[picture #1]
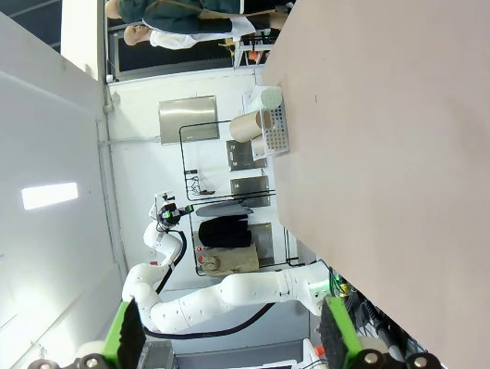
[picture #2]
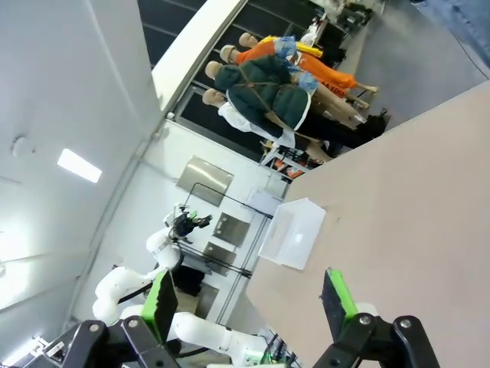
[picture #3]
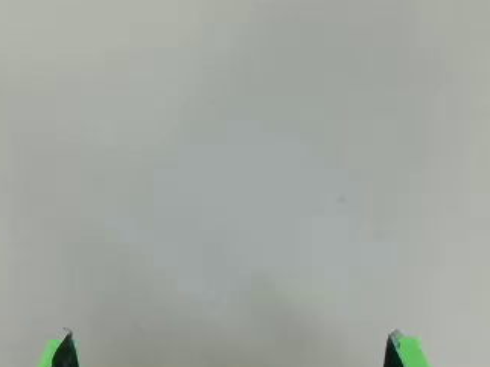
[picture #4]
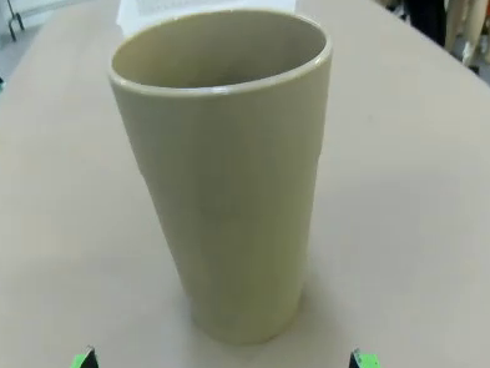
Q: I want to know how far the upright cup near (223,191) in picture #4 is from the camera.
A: 0.161 m
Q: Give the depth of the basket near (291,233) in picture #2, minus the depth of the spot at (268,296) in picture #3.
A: 0.751 m
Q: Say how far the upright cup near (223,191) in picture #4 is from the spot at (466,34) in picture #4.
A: 2.338 m
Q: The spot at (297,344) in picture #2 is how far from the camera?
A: 0.594 m
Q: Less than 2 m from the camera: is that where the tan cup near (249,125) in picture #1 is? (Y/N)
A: Y
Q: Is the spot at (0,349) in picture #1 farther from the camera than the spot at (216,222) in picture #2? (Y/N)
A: N
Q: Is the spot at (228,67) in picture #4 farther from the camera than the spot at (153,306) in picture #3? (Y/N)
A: N
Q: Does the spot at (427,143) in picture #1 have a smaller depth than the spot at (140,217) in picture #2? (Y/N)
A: Y
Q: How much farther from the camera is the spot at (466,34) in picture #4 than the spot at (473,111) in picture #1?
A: 1.801 m
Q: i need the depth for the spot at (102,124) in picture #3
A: 0.254 m
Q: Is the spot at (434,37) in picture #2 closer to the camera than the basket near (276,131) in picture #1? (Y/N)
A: N
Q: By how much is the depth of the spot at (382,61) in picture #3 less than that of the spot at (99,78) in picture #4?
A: 0.255 m
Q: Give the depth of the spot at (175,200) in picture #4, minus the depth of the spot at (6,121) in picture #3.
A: -0.074 m
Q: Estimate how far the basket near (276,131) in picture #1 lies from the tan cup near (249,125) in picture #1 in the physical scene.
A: 0.081 m
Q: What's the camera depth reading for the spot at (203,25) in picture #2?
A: 4.369 m
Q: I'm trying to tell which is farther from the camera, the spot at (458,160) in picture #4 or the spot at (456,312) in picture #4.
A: the spot at (458,160) in picture #4
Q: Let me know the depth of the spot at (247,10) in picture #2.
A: 4.632 m
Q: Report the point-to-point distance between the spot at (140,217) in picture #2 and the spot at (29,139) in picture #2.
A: 2.727 m
